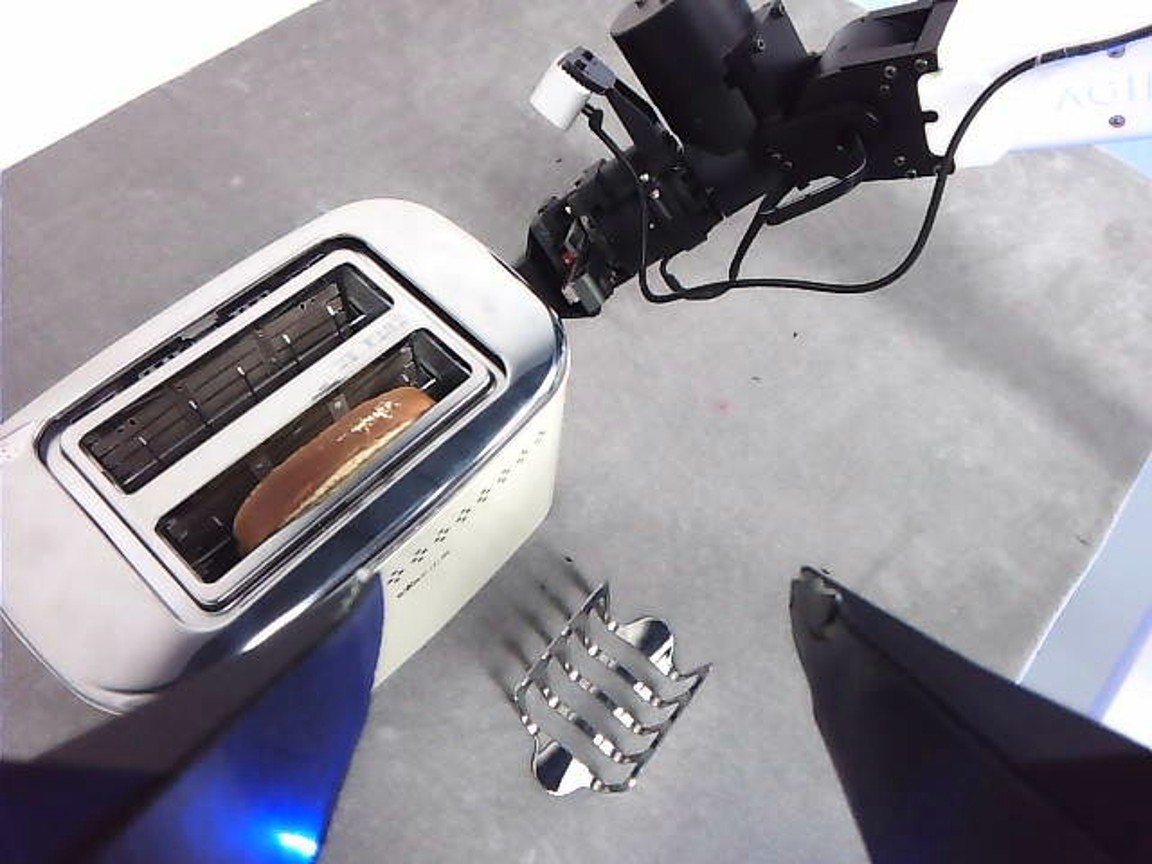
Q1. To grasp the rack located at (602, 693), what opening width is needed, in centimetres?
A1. Roughly 8.7 cm.

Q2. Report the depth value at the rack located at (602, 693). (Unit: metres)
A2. 0.482 m or so.

